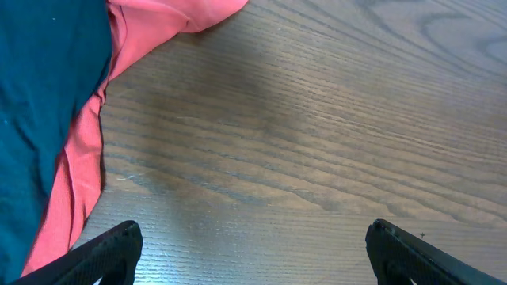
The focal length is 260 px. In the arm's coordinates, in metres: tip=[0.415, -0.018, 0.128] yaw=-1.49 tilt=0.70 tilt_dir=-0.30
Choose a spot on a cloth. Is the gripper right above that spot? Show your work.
Cloth: pixel (146, 20)
Where the gripper would land: (206, 209)
Offset right in the picture ~ -0.061 m
Offset up in the picture ~ 0.159 m
Picture right, in the arm's axes = (cos(yaw), sin(yaw)) = (cos(-1.49), sin(-1.49)) = (0.081, -0.997)
Picture up, in the arm's axes = (-sin(yaw), cos(yaw)) = (0.997, 0.081)
Move = offset right * picture right + offset up * picture up = -0.061 * (0.081, -0.997) + 0.159 * (0.997, 0.081) = (0.154, 0.074) m
Goal = tip + move = (0.415, -0.018) + (0.154, 0.074) = (0.569, 0.056) m
Distance to move = sqrt(0.154**2 + 0.074**2) = 0.171 m
Lined up (within 0.02 m)? 0.171 >= 0.02, so no
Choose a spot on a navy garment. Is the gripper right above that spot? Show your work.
Navy garment: pixel (55, 31)
Where the gripper would land: (206, 209)
Offset right in the picture ~ -0.116 m
Offset up in the picture ~ 0.125 m
Picture right, in the arm's axes = (cos(yaw), sin(yaw)) = (cos(-1.49), sin(-1.49)) = (0.081, -0.997)
Picture up, in the arm's axes = (-sin(yaw), cos(yaw)) = (0.997, 0.081)
Move = offset right * picture right + offset up * picture up = -0.116 * (0.081, -0.997) + 0.125 * (0.997, 0.081) = (0.115, 0.126) m
Goal = tip + move = (0.415, -0.018) + (0.115, 0.126) = (0.530, 0.108) m
Distance to move = sqrt(0.115**2 + 0.126**2) = 0.171 m
Lined up (within 0.02 m)? 0.171 >= 0.02, so no
